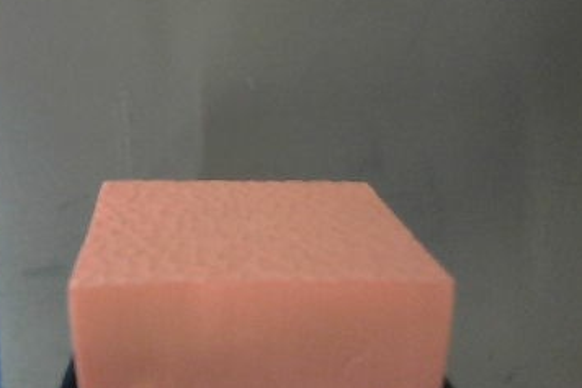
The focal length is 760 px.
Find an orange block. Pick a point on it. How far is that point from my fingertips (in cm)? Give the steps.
Where the fingertips would meet: pixel (244, 369), depth ≈ 16.0 cm
Orange block: pixel (262, 323), depth ≈ 11.4 cm
Forward = object depth − fingertip depth = 11.4 − 16.0 = -4.6 cm
Right of the fingertips ≈ -0.1 cm
Down from the fingertips ≈ -2.4 cm
Distance = √(forward² + right² + down²) = √((-4.6)² + (-0.1)² + (-2.4)²) = 5.2 cm
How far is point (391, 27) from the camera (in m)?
0.21
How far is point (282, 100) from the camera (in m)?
0.21
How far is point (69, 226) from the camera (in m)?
0.21
